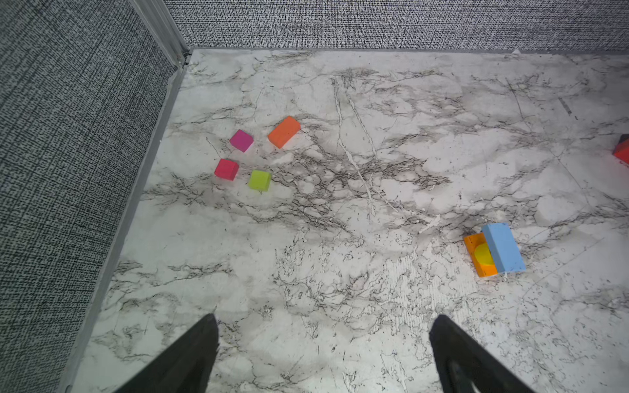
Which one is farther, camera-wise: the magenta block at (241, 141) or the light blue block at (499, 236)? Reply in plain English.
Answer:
Comparing the light blue block at (499, 236) and the magenta block at (241, 141), the more distant object is the magenta block.
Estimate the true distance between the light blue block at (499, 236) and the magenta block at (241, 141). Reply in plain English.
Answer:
A straight line from the light blue block at (499, 236) to the magenta block at (241, 141) would be 43.1 cm long.
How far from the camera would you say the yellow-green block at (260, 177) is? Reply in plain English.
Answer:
The yellow-green block at (260, 177) appears at a camera distance of 38.0 cm.
